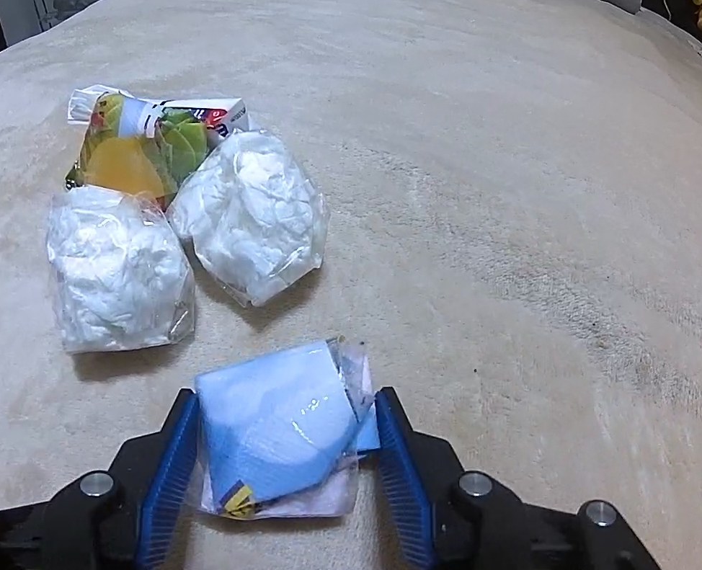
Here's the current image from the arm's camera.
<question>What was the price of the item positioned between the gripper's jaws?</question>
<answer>The photo cannot show that.</answer>
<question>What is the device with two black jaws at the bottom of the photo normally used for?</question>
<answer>It is normally used for grasping and moving objects.</answer>
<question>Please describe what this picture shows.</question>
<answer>A black gripper with blue ridged pads is positioned around a folded blue item in clear plastic, with two clear bags of white material and a colorful wrapper lying beyond it on a beige, plush surface.</answer>
<question>What's the z-distance of the yellow-green snack wrapper near <137, 140> from the camera? I need it in cm. Answer in JSON.</question>
<answer>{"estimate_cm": 13.5}</answer>
<question>Give the 3D distance separating the surface at <319, 323> and the yellow-green snack wrapper near <137, 140>. I need it in cm. Answer in JSON.</question>
<answer>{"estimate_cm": 9.1}</answer>
